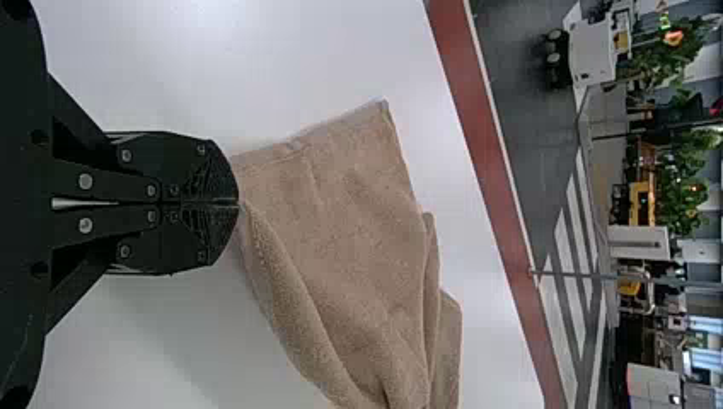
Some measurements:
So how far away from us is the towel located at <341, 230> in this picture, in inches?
13.6
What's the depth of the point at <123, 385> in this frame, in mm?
225
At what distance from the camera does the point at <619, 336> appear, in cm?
718.4
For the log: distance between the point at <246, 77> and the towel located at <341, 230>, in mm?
156
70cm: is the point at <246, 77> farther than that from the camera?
No.
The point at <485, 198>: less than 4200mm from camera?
Yes.
